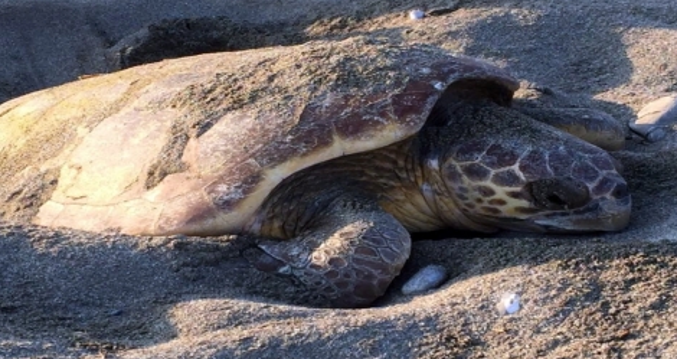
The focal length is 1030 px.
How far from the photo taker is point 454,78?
2.85 metres

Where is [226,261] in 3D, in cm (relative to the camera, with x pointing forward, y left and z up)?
(255, 27, -20)

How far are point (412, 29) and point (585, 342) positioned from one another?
2.50 m

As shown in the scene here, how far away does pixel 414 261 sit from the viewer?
103 inches

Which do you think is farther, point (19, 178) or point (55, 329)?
point (19, 178)

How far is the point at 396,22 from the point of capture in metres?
4.37

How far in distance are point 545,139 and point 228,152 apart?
0.85 metres

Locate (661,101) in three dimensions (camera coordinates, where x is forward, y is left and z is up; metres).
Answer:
(3.39, -1.08, 0.26)

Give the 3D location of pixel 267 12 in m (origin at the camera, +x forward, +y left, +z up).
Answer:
(4.60, 0.31, 0.74)

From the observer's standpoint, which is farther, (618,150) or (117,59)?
(117,59)

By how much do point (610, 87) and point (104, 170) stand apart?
1885 millimetres

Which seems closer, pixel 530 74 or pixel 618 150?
pixel 618 150

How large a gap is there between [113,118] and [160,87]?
0.55 feet

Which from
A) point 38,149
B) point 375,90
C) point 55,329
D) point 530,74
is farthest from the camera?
point 530,74

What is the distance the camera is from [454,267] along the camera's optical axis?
2517 millimetres

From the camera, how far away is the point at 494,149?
109 inches

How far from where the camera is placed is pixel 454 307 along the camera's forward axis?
7.02 feet

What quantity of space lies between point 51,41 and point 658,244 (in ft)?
9.49

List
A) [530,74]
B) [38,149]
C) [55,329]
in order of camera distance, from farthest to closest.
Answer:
[530,74] → [38,149] → [55,329]

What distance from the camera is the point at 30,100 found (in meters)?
3.53

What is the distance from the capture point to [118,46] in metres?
4.27

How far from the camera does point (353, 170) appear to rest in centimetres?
284

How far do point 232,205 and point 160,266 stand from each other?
0.28 metres
